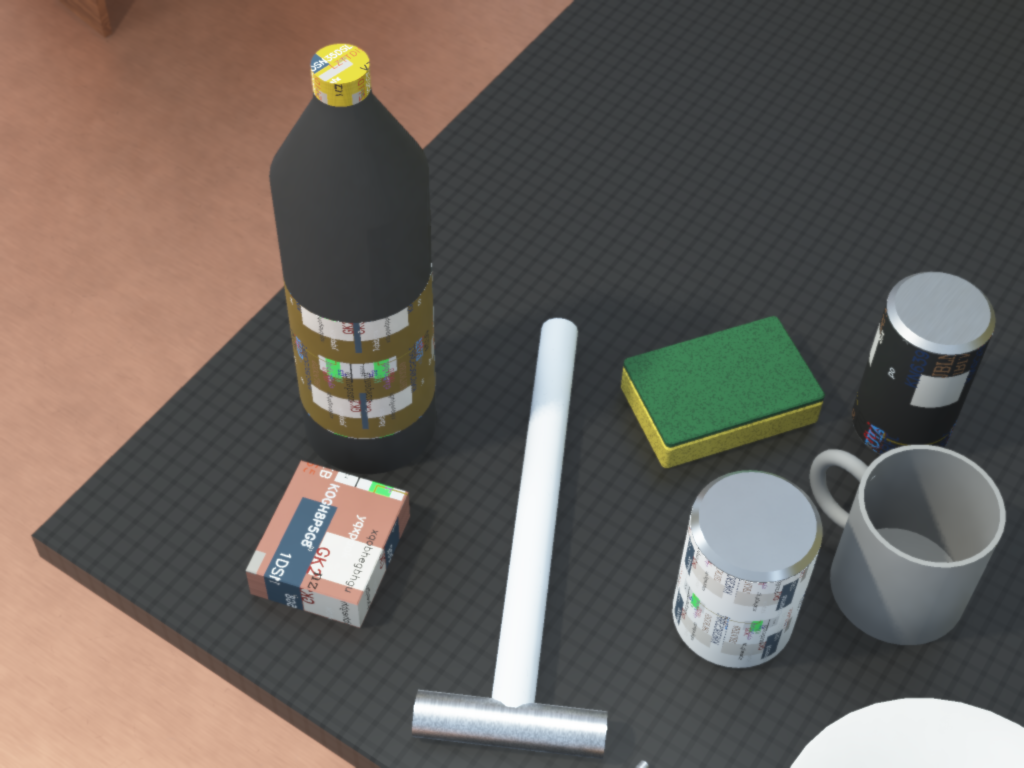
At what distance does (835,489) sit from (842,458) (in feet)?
0.283

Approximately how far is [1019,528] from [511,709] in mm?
357

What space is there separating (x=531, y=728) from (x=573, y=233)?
40.6 cm

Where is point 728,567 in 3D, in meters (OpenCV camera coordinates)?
(0.119, 0.101, 0.878)

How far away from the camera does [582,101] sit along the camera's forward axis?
125.8 centimetres

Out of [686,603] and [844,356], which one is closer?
[686,603]

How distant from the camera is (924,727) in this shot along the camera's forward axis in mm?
924

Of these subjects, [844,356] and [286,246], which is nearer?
[286,246]

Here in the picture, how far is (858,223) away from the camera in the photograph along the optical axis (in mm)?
1184

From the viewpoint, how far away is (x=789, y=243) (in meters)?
1.171

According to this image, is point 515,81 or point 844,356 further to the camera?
point 515,81

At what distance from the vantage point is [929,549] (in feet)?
3.312

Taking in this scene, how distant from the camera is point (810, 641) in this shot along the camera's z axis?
38.30 inches

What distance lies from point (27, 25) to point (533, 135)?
1.404 m

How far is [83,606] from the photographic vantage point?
5.872ft

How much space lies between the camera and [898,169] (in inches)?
48.00

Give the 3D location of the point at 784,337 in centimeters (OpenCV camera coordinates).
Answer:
(18.4, -3.1, 107.8)
